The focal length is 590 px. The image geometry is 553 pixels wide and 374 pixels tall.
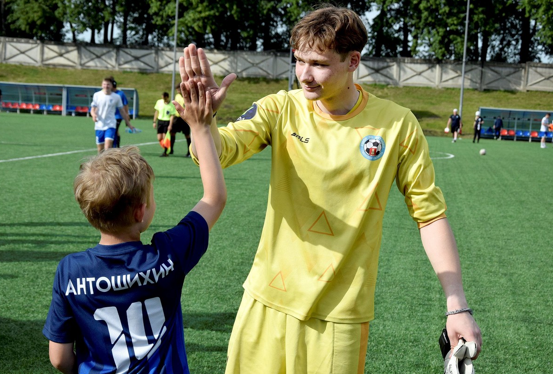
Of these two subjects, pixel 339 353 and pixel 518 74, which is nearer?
pixel 339 353

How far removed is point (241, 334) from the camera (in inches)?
96.0

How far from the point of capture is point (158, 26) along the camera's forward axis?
58346mm

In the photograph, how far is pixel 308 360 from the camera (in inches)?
91.9

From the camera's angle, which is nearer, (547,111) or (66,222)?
(66,222)

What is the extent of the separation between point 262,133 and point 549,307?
13.9 ft

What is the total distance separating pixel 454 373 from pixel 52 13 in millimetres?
60166

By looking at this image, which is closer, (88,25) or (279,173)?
(279,173)

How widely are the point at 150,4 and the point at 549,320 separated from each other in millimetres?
55239

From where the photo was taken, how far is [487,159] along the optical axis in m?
21.7

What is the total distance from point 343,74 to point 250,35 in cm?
5495

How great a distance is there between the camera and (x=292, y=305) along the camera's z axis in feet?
7.75

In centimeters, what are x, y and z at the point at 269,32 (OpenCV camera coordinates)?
(-66, -1557, 5921)

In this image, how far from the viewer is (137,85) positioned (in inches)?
1942

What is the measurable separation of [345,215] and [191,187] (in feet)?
29.9

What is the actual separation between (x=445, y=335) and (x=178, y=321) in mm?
1003

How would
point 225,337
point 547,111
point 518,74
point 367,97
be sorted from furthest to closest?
point 518,74 > point 547,111 > point 225,337 > point 367,97

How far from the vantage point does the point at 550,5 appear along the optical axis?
50.0 m

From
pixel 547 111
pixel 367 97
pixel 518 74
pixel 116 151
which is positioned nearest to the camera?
pixel 116 151

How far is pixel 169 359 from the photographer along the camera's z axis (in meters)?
2.13

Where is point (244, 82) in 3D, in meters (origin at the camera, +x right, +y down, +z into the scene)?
(-2.79, -9.05, 50.70)

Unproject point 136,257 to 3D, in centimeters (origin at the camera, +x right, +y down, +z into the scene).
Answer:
(-49, 25, 203)

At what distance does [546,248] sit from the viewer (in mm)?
7834
